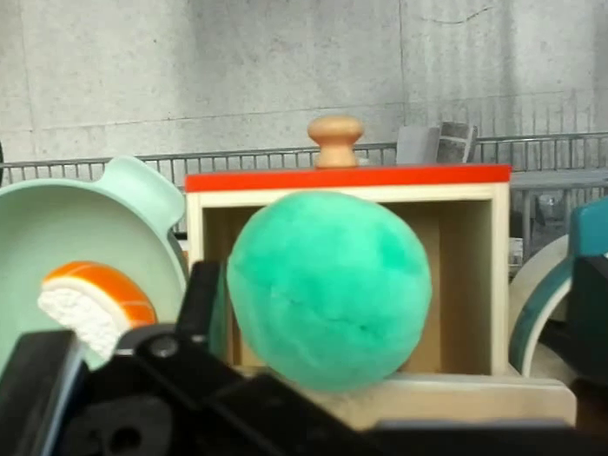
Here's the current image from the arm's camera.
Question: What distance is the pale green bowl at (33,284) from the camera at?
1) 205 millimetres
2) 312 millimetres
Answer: 2

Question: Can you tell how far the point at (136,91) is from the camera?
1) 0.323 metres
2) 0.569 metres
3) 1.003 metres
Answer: 3

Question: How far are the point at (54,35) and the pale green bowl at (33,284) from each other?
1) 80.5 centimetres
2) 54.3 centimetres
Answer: 1

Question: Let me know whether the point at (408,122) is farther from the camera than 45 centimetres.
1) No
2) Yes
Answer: 2

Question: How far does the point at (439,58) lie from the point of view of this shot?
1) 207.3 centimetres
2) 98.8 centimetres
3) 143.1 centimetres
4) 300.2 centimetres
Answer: 2

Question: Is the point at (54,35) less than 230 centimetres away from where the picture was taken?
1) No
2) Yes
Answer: 2

